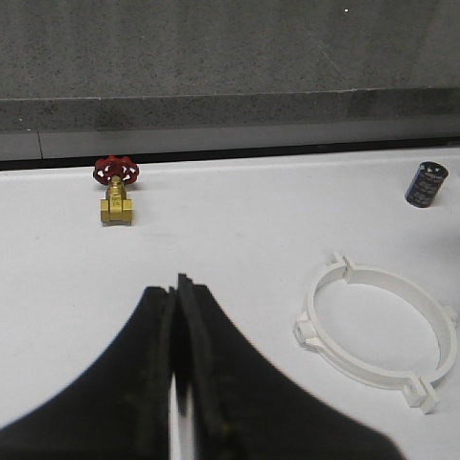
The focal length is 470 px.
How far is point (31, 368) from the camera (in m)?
0.385
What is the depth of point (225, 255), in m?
0.485
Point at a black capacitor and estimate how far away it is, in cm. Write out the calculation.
Pixel: (429, 176)
Endpoints: (416, 206), (437, 163)
Apparent size = √((437 - 416)² + (206 - 163)²) = 48 px
True size ≈ 5.3 cm
Depth = focal length × true size / apparent size = 470 × 5.3 / 48 = 51.9 cm
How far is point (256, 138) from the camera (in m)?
0.602
